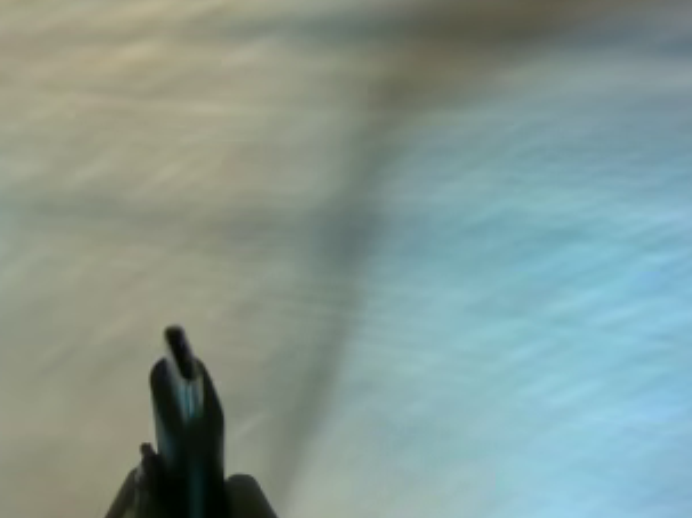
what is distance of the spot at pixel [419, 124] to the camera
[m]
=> approx. 0.123 metres
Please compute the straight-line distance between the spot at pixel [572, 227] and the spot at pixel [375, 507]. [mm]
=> approx. 91 millimetres
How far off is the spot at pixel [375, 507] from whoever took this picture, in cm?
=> approx. 18.2 centimetres
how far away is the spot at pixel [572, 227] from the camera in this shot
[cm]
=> approx. 12.4 centimetres
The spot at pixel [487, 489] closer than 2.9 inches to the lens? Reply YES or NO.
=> NO
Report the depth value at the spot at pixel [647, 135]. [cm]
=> approx. 11.3 centimetres
